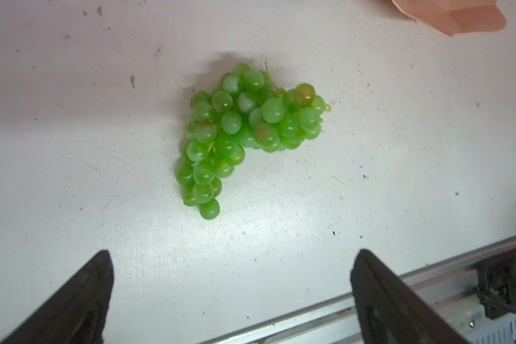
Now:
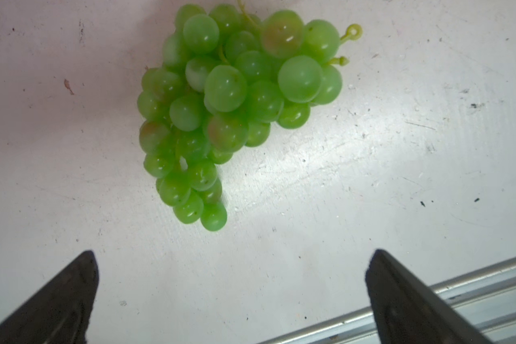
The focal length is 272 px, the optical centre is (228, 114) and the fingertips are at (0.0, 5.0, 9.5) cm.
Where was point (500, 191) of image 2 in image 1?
[372, 234]
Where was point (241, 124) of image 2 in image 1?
[276, 132]
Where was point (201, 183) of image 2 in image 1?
[224, 172]
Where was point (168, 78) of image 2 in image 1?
[227, 98]
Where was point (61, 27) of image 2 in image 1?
[145, 42]
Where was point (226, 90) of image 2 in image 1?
[274, 111]
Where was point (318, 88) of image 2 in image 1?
[316, 127]
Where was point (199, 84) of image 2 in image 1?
[247, 107]
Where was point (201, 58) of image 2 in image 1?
[249, 93]
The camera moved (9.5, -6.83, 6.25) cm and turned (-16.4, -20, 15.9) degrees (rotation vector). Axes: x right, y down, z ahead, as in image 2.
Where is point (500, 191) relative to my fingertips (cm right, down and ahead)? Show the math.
Match in image 1: (372, 234)
Lens distortion: small, but non-square pixels can throw off triangulation
Estimated depth ≈ 19.3 cm
Right of the camera ≈ 19.4 cm
Down from the camera ≈ 5.1 cm
From the fingertips = (right, down, depth) − fingertips = (19.4, 5.1, 19.3) − (0.0, 5.0, 9.5) = (19.4, 0.1, 9.8) cm
Would closing now pinch that exact spot? no
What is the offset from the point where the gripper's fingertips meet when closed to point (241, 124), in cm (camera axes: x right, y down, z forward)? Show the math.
Match in image 1: (276, 132)
Lens distortion: small
Corrected for the turn = (276, 132) rotated by (16.4, 20, -15.9) degrees = (380, 19)
Parallax in x = 380 − 241 = 139 px
Pixels from centre = 380 − 228 = 152 px
Depth = (focal length × move right − pixels from centre × move ahead) ÷ parallax = (272 × 9.5 − 152 × 6.25) ÷ 139 = (2584 − 950) ÷ 139 = 1634 ÷ 139 = 11.8 cm
Right of the camera = (x − centre x) × depth ÷ focal length = (241 − 228) × 11.8 ÷ 272 = 0.6 cm
Down from the camera = (y − centre y) × depth ÷ focal length = (124 − 114) × 11.8 ÷ 272 = 0.4 cm
From the fingertips = (right, down, depth) − fingertips = (0.6, 0.4, 11.8) − (0.0, 5.0, 9.5) = (0.6, -4.6, 2.3) cm
Would closing now pinch that exact spot? no
